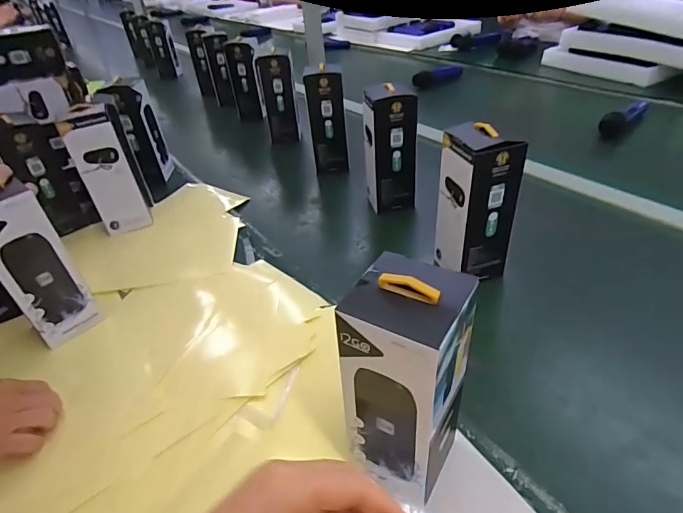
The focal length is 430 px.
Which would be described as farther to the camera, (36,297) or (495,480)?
(36,297)

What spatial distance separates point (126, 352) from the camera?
0.536 meters

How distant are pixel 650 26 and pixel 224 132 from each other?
4.303 feet

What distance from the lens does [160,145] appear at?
0.951 meters

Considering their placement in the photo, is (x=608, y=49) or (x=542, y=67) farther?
(x=542, y=67)

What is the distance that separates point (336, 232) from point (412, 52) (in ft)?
4.080

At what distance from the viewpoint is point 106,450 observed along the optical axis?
42.4 centimetres

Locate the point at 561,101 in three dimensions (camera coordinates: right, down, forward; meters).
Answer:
(0.763, -0.538, 1.500)

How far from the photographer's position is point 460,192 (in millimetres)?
544

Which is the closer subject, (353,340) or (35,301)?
(353,340)

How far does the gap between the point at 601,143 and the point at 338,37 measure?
154.7 centimetres

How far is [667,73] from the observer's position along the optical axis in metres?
1.204

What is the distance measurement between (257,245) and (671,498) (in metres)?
0.585

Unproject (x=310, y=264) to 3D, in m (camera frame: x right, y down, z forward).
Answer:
(-0.051, 0.014, 0.713)

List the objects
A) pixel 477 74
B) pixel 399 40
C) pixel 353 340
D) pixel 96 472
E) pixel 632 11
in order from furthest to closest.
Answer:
pixel 399 40 → pixel 477 74 → pixel 632 11 → pixel 96 472 → pixel 353 340

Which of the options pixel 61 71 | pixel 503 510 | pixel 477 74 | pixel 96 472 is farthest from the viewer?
pixel 477 74

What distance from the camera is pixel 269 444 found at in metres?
0.423

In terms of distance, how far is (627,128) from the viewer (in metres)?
0.966

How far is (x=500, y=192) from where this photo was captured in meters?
0.531

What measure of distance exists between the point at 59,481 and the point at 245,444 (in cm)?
17.5

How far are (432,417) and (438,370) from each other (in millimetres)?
49

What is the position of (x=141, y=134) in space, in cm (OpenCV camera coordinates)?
(-41.6, -25.4, 89.8)

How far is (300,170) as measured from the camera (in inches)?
44.01
